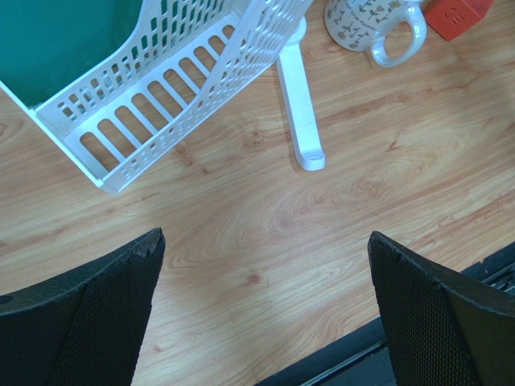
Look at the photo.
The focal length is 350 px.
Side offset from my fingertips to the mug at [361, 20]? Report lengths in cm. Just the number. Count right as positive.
+11.0
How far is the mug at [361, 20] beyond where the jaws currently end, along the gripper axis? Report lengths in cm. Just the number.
34.5
